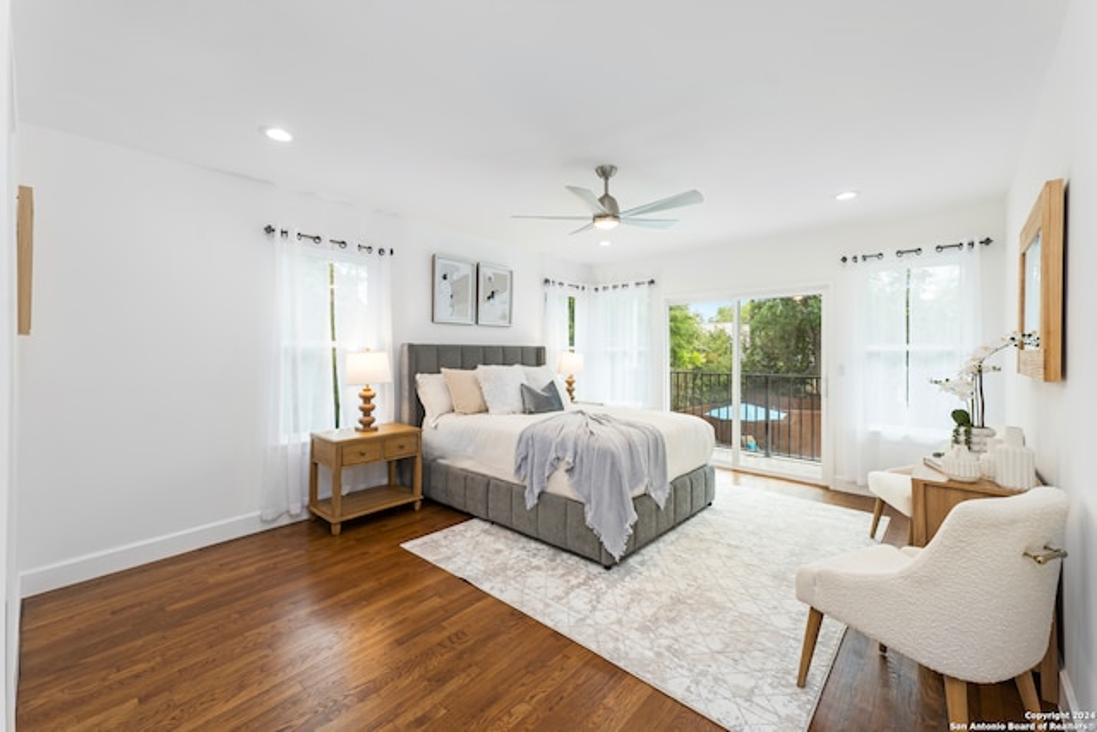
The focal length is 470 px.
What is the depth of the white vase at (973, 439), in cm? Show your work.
Edges: (952, 435), (994, 437)
Real size ~ 18.7 cm
Apparent size = sqrt((994 - 952)**2 + (437 - 435)**2) = 42 px
Depth = focal length * real size / apparent size = 470 * 18.7 / 42 = 209.3 cm
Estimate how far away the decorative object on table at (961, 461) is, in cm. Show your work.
Edges: (941, 464), (981, 464)
Real size ~ 17.1 cm
Apparent size = 981 - 941 = 40 px
Depth = focal length * real size / apparent size = 470 * 17.1 / 40 = 200.9 cm
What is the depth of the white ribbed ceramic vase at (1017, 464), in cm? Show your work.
Edges: (1015, 445), (1015, 491)
Real size ~ 18.5 cm
Apparent size = 491 - 445 = 46 px
Depth = focal length * real size / apparent size = 470 * 18.5 / 46 = 189.0 cm
